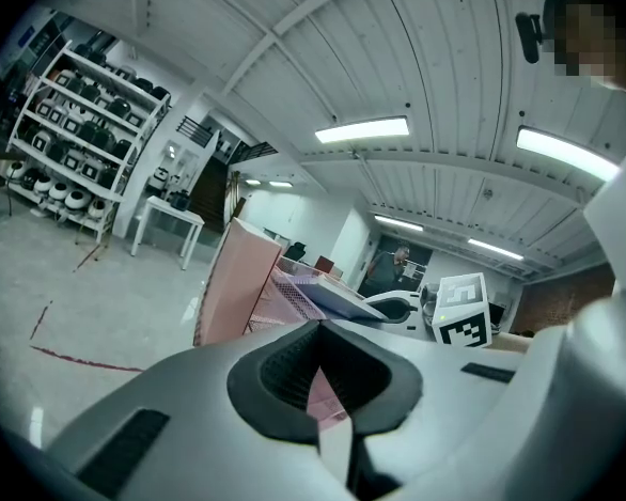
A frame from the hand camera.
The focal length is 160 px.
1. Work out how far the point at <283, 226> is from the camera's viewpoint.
approximately 476.7 cm
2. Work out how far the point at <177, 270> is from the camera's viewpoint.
approximately 195.1 cm
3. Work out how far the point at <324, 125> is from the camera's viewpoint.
approximately 212.1 cm
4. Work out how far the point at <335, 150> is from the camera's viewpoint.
approximately 264.0 cm
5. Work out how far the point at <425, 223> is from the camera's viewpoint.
approximately 325.1 cm
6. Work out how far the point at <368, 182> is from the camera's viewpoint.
approximately 318.9 cm
